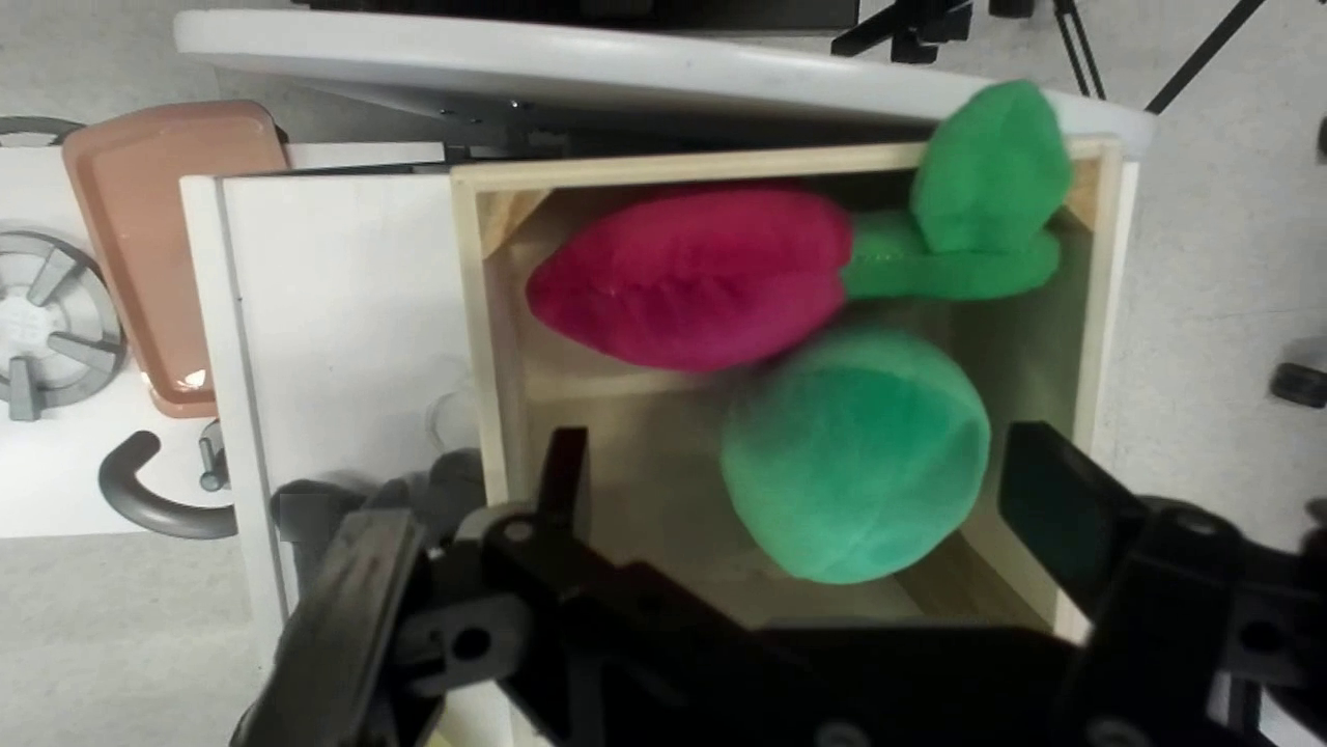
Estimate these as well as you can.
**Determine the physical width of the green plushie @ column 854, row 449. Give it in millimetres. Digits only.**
62

